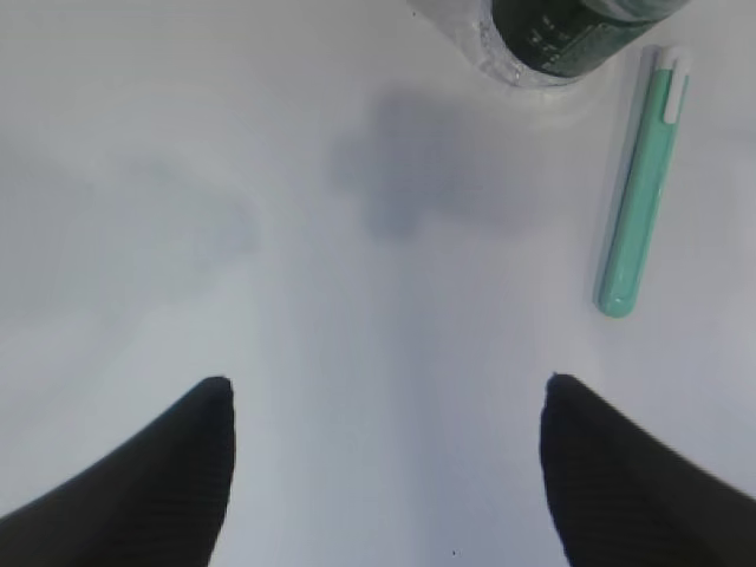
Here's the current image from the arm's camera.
Operator: How much is the width of the green pen?
Robot: About 1.6 centimeters
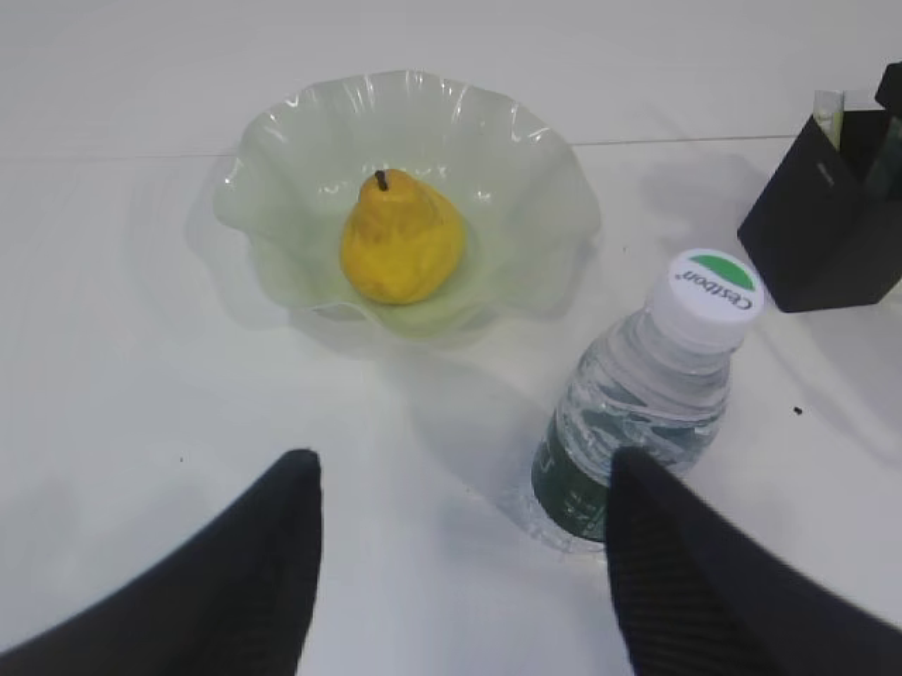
Operator: How much is the width of the pale green plate?
Robot: About 20.6 centimeters
